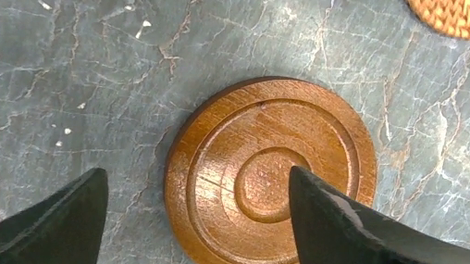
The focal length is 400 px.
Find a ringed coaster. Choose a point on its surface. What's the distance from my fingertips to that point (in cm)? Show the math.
Where the fingertips would meet: pixel (196, 177), depth: about 14.9 cm
Ringed coaster: pixel (275, 125), depth: about 19.1 cm
Forward = object depth - fingertip depth = 19.1 - 14.9 = 4.2 cm
Right of the fingertips: about 3.7 cm
Down from the fingertips: about -1.9 cm
Total distance = sqrt(forward^2 + right^2 + down^2) = sqrt(4.2^2 + 3.7^2 + (-1.9)^2) = 5.9 cm
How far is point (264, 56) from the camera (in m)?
0.192
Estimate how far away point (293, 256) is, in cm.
20.9
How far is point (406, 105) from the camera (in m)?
0.211
